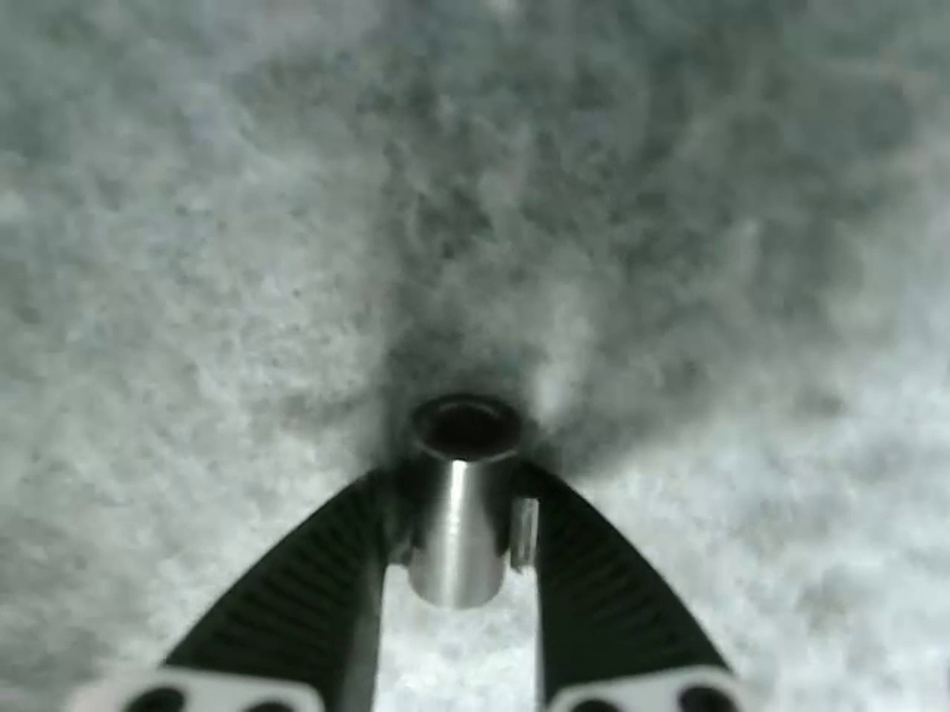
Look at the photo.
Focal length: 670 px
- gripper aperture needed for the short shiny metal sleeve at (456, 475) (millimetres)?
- 19 millimetres.
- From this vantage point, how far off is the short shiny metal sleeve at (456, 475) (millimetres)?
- 106 millimetres.
